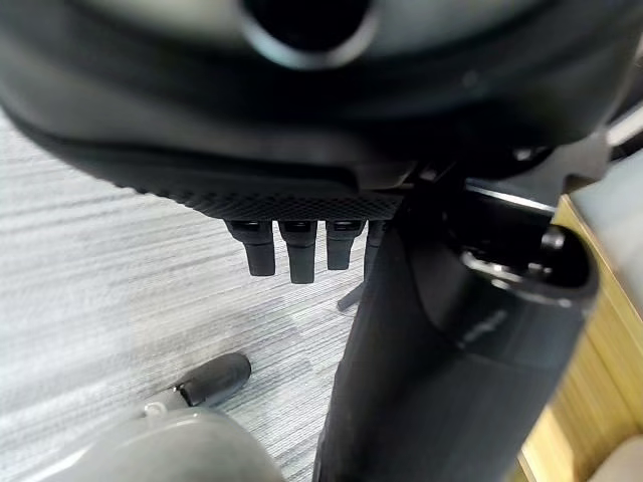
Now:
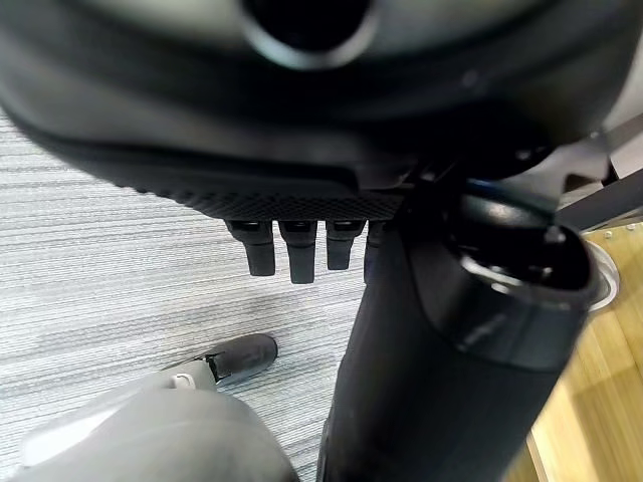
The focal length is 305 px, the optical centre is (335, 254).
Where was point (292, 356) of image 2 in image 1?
[267, 370]
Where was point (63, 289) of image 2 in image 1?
[13, 342]
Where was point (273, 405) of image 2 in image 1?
[255, 421]
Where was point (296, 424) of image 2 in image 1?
[281, 434]
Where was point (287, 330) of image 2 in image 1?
[259, 345]
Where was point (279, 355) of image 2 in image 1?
[253, 371]
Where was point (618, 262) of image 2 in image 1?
hidden
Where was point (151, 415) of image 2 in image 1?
[121, 435]
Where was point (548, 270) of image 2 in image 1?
on the gripper
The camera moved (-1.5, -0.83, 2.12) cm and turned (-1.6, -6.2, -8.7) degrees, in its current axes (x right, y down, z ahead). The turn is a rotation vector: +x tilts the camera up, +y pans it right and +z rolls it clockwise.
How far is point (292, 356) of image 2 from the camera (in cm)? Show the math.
Same point in image 1: (267, 370)
Lens distortion: small
Corrected for the turn = (267, 370) rotated by (1.6, 6.2, 8.7) degrees = (286, 349)
Parallax in y = 349 - 356 = -7 px, too small to triangulate
Depth by eye ≈ 56.0 cm
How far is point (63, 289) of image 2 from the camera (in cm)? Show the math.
Same point in image 1: (13, 342)
Lens distortion: small
Corrected for the turn = (13, 342) rotated by (1.6, 6.2, 8.7) degrees = (70, 283)
Parallax in x = 70 - 63 = 7 px, too small to triangulate
Depth by eye ≈ 49.5 cm
